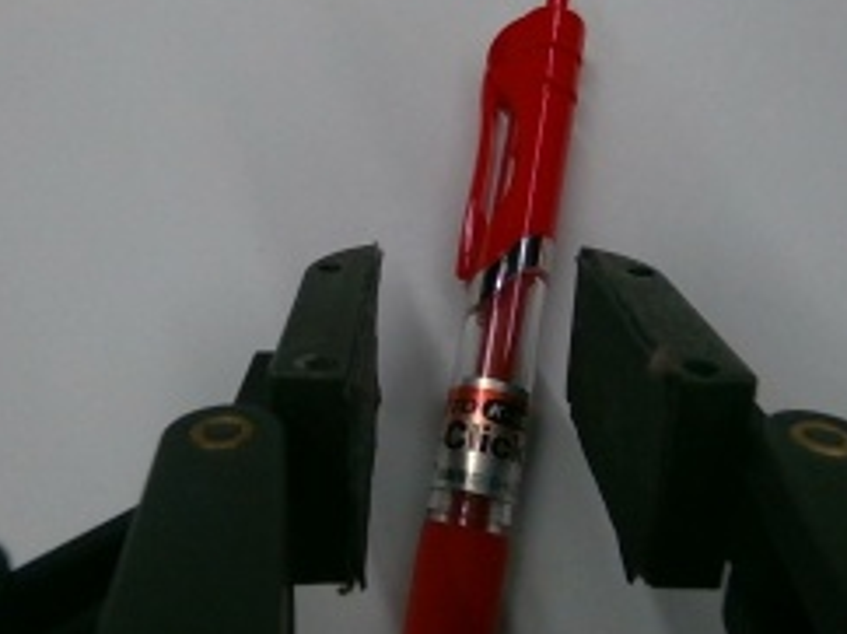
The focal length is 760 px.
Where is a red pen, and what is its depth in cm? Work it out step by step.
Location: (530, 99)
Edges: (465, 323), (538, 333)
Span in the image = sqrt((538 - 465)^2 + (333 - 323)^2) = 74 px
Actual span ≈ 1.1 cm
Distance = focal length * actual span / span in the image = 760 * 1.1 / 74 = 11.3 cm
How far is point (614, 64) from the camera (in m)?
0.14
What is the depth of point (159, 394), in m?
0.11
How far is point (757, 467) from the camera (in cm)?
6.5
